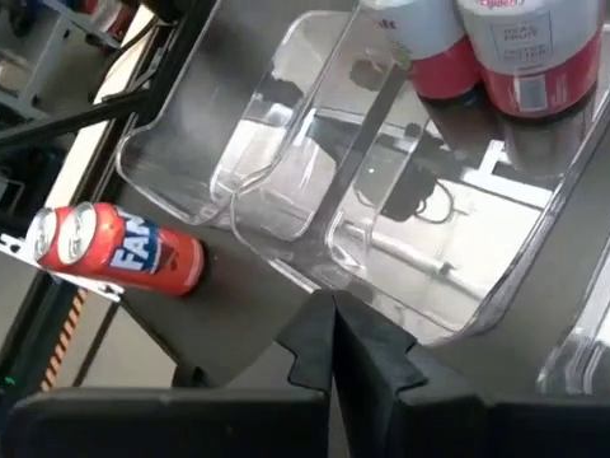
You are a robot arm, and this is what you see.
Distance between point column 315, row 253 and point column 95, row 311 please
Answer in millimetres. approximately 1947 millimetres
Which is the closer of the two, point column 160, row 255 or point column 345, row 319? point column 345, row 319
How far does point column 95, row 311 lie from the point of view of this shot in millimetres? approximately 1968 millimetres
checking depth order, point column 425, row 45 or point column 315, row 253 nearer the camera? point column 425, row 45
How far away from the viewer does point column 498, row 238 sit in millimetres? approximately 280 millimetres
Quick check: how far is point column 389, row 227 from point column 345, row 319 in millimetres? approximately 248 millimetres
What's the distance from my viewpoint to point column 389, row 227 in millimetres? approximately 326 millimetres
